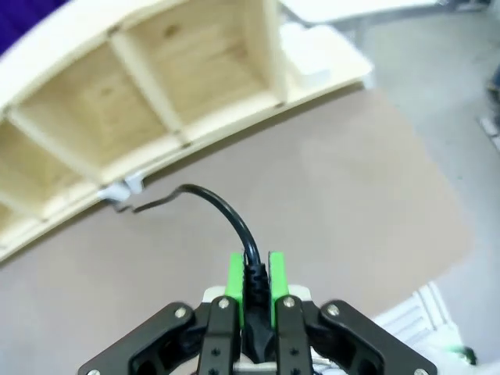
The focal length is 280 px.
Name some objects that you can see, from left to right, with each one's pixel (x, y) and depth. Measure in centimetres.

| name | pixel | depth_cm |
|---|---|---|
| wooden shelf | [31, 177] | 50.1 |
| wooden shelf | [91, 114] | 53.5 |
| white plastic clip | [117, 191] | 54.0 |
| white plastic clip | [134, 182] | 53.5 |
| wooden shelf | [213, 59] | 56.6 |

